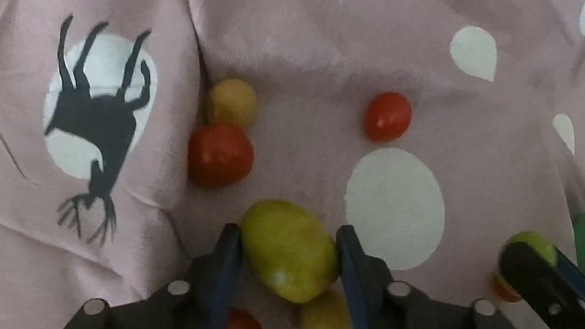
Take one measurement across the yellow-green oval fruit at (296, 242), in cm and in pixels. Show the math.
Real size ≈ 3.1 cm
Endpoints: (255, 272), (322, 224)
Size in the image = √((322 − 255)² + (272 − 224)²) = 82 px
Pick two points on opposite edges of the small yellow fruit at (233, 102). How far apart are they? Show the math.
Real size ≈ 2.4 cm
Endpoints: (208, 98), (258, 106)
Size in the image = √((258 − 208)² + (106 − 98)²) = 51 px
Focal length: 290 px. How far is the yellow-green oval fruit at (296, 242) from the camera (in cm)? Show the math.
Distance from the camera = focal length × real size / size in the image = 290 × 3.1 / 82 = 11.0 cm
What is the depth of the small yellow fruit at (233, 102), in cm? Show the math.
Distance from the camera = focal length × real size / size in the image = 290 × 2.4 / 51 = 13.6 cm
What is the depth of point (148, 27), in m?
0.122
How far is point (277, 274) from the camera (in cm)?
9.9
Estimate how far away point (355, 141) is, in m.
0.163
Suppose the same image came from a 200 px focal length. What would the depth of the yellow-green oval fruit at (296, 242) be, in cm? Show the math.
Distance from the camera = focal length × real size / size in the image = 200 × 3.1 / 82 = 7.6 cm
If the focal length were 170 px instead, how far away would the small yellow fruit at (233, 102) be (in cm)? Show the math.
Distance from the camera = focal length × real size / size in the image = 170 × 2.4 / 51 = 8.0 cm
